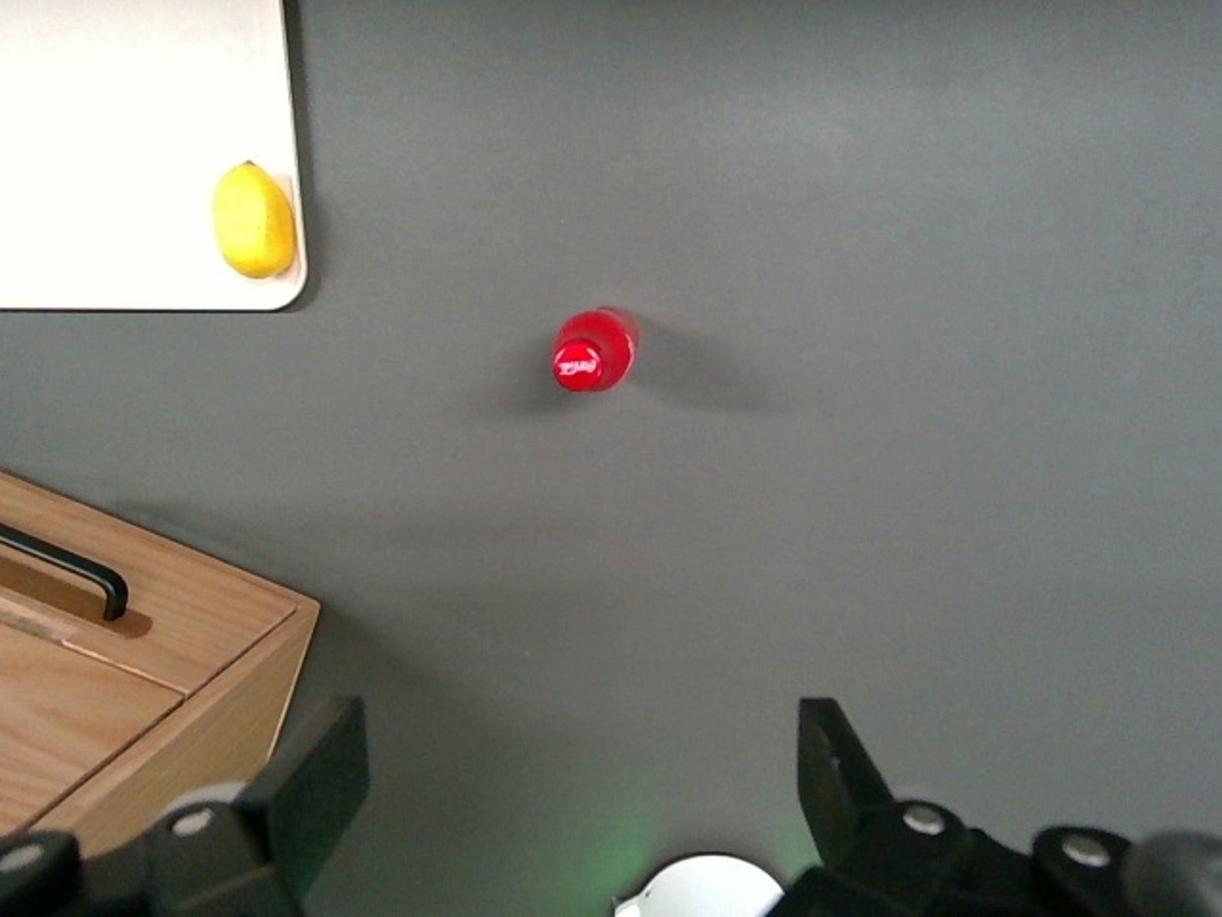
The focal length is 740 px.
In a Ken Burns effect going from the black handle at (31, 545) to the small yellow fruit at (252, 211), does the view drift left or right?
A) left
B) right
B)
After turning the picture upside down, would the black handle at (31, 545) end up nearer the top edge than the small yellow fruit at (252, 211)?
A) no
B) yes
B)
